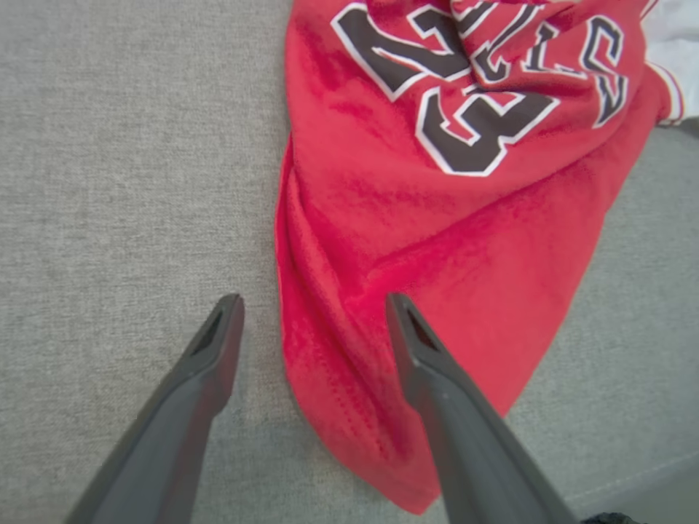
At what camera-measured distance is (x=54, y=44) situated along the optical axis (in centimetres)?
13.2

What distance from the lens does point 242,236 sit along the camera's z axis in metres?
0.131

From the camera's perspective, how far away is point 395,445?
0.394ft

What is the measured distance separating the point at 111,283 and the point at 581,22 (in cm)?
22.4

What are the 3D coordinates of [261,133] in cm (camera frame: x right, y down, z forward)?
(-3.7, -5.3, 14.5)

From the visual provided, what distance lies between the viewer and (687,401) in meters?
0.175

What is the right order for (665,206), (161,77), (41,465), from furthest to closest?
(665,206)
(161,77)
(41,465)

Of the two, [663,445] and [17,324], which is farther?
[663,445]

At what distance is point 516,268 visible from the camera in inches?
5.94

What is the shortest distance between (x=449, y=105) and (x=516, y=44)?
0.045m

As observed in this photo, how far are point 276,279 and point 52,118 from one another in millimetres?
105

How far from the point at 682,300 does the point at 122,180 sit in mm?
266

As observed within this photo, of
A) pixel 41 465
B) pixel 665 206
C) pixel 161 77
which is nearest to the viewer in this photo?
pixel 41 465

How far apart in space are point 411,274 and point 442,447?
0.074 meters

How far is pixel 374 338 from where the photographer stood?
123mm

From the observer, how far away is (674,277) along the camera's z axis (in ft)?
0.628

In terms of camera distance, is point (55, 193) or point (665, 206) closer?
point (55, 193)

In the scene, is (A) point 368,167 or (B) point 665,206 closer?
(A) point 368,167

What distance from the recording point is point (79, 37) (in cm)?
13.6

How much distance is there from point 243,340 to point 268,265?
0.028 meters

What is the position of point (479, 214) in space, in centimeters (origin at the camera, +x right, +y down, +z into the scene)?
(5.3, -2.0, 15.1)

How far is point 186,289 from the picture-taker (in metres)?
0.121

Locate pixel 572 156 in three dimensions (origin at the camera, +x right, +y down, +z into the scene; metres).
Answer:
(0.094, -0.045, 0.156)
